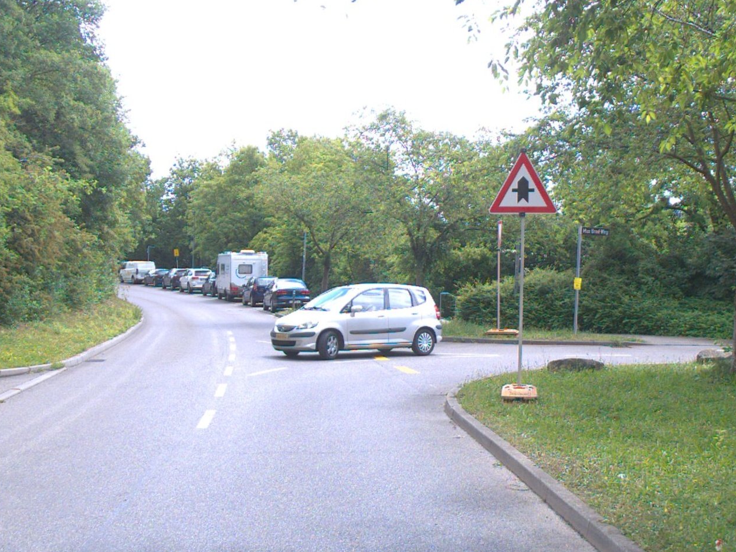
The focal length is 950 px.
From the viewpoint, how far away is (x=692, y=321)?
87.3 feet

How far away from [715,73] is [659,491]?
9.34ft

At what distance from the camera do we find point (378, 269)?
44.1 m

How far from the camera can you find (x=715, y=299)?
27.7 metres

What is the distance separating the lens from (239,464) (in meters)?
8.16

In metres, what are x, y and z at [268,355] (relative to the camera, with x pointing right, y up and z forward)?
(-2.12, -1.64, 20.35)

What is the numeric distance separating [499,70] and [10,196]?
13.3 m

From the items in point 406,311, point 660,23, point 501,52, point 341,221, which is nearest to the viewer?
point 660,23

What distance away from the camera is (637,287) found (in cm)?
2849

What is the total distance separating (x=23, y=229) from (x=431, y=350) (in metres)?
9.29

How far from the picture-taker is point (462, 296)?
3198 cm

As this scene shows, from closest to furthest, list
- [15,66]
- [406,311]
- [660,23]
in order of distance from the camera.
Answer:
[660,23] < [406,311] < [15,66]

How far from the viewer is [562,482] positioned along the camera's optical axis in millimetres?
6900

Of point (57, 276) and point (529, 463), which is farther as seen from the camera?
point (57, 276)

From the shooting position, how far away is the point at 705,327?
26.4 meters

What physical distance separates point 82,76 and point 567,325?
15.5 m

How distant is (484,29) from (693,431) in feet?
14.2

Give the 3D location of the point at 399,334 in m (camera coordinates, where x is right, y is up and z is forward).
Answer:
(0.68, -1.19, 20.22)

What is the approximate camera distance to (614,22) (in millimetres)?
6549

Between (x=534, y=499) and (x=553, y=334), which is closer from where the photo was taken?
(x=534, y=499)

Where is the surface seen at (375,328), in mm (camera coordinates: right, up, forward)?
(156, -1055, 19955)

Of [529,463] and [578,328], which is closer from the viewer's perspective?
[529,463]

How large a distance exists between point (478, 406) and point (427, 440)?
5.02ft
